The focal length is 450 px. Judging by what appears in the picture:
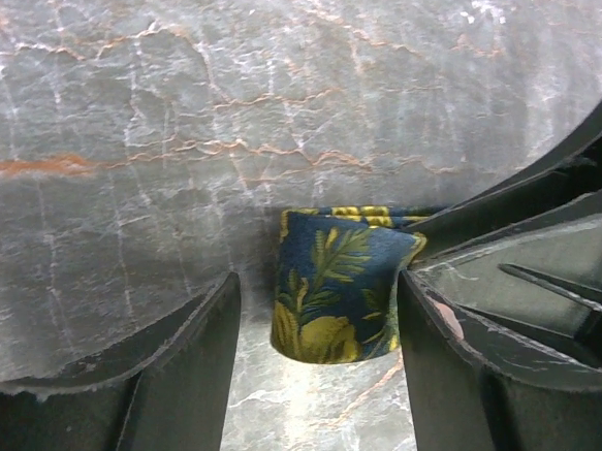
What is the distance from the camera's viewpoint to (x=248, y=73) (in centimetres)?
16.0

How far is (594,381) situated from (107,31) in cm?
14.6

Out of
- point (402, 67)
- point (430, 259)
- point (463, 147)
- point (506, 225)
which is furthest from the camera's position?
point (463, 147)

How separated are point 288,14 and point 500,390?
15.3cm

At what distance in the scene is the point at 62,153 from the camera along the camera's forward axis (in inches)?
5.05

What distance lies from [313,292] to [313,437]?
7.8 centimetres

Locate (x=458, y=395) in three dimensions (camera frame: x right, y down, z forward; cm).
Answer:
(2.9, 3.1, 8.0)

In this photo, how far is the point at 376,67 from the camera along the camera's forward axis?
0.641 feet

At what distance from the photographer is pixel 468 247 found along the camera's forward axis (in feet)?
0.51

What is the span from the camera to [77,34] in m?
0.13

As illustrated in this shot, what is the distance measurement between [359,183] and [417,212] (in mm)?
37

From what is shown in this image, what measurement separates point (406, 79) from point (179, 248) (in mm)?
131

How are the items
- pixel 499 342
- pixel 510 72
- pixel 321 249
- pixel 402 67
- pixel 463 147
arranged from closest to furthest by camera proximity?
pixel 499 342 → pixel 321 249 → pixel 402 67 → pixel 463 147 → pixel 510 72

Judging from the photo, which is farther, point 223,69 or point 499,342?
point 223,69

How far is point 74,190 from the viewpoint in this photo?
130 mm

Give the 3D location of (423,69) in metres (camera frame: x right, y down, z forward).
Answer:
(0.060, -0.075, 0.213)

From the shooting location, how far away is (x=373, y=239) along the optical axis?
137mm

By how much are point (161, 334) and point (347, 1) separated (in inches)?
6.12

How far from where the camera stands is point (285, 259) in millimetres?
142

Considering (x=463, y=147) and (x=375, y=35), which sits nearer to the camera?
(x=375, y=35)

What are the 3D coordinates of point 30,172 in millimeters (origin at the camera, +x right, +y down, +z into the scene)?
(-73, -14, 124)

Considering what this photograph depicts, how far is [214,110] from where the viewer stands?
0.502 feet

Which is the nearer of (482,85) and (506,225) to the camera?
(506,225)
